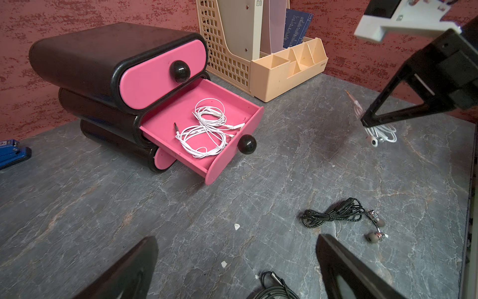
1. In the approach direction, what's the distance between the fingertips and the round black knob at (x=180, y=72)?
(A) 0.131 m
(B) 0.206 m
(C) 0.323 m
(B) 0.206 m
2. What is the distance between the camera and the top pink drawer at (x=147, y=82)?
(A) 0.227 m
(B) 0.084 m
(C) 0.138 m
(A) 0.227 m
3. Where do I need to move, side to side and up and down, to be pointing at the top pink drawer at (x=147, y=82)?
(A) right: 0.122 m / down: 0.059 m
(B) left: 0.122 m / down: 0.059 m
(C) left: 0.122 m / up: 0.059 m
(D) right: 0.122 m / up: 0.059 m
(C) left: 0.122 m / up: 0.059 m
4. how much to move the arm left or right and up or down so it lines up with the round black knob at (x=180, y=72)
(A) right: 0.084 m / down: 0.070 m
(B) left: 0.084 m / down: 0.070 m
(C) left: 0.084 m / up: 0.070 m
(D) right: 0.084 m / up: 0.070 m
(C) left: 0.084 m / up: 0.070 m
